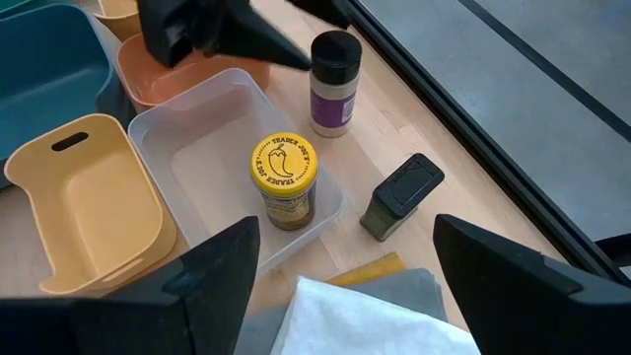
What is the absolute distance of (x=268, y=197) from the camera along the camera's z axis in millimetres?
237

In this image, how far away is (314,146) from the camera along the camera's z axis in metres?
0.364

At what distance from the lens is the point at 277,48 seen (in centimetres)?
22.9

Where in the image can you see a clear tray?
(193, 149)

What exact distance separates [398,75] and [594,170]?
1384 millimetres

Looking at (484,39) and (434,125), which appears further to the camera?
(484,39)

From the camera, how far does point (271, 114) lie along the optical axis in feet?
1.094

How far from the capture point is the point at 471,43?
5.244ft

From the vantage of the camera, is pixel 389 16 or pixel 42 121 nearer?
pixel 42 121

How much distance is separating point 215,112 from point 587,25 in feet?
7.039

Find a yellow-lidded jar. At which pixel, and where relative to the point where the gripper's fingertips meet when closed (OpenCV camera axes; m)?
[284,178], offset (-0.031, -0.018, 0.116)

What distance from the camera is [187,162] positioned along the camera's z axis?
0.353 m

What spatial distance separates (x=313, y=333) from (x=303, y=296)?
0.031 metres

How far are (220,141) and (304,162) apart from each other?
16.9cm

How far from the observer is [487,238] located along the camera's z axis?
0.084 m

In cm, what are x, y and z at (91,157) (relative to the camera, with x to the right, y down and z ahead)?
(-23.7, -2.3, 33.8)

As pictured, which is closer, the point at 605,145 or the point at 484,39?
the point at 605,145

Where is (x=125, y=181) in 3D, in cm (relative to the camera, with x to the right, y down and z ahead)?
(-20.3, 0.4, 34.2)

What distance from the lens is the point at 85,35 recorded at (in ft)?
1.225
